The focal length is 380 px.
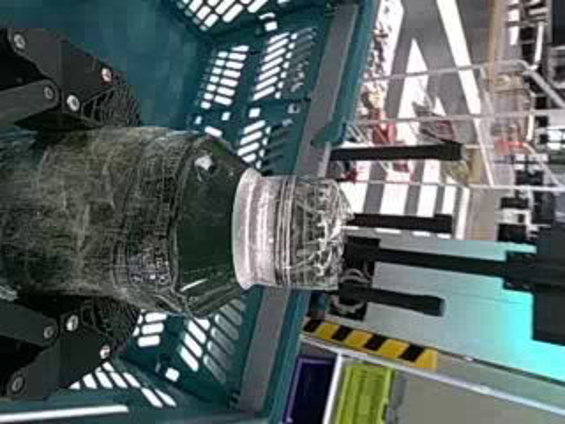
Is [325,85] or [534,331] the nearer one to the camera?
[325,85]

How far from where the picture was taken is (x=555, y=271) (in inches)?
39.09

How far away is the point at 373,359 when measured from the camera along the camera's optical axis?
64.08 inches

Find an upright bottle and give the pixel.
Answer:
(78, 218)

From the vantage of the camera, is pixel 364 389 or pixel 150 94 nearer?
pixel 150 94

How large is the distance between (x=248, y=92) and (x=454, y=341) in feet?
5.63

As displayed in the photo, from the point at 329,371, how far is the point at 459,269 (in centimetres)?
98.2

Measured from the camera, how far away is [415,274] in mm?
1968

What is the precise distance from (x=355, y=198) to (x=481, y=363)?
4.035 ft

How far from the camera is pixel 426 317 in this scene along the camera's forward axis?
187.2 cm

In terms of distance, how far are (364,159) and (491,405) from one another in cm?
117.1

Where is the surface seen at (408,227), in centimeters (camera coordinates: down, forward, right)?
(6.0, 154.3, 50.7)

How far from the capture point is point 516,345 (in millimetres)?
1628

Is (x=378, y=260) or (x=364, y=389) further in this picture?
(x=364, y=389)

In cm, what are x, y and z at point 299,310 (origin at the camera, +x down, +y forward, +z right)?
(8.3, 32.5, 1.4)

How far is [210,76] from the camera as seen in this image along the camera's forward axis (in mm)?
509

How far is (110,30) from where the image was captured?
42.3 centimetres

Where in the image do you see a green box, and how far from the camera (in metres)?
(366,393), 1.607 metres

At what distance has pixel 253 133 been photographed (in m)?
0.43
